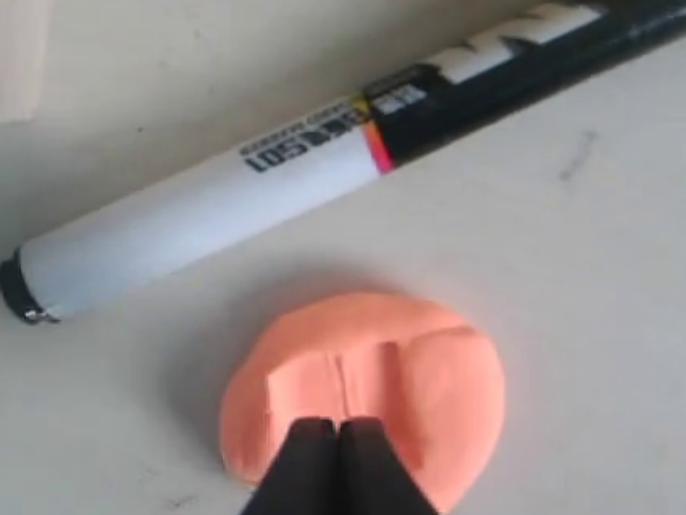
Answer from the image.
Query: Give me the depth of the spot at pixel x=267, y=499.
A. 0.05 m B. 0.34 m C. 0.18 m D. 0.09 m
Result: D
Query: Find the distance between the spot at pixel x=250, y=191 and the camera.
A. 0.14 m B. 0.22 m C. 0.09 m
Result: A
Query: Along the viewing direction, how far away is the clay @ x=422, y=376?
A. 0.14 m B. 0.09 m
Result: A
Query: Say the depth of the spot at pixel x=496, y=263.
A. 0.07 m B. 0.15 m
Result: B
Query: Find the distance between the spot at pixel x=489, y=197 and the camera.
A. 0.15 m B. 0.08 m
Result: A
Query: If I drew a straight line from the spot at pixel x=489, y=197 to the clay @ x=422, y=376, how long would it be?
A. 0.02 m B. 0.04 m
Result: B
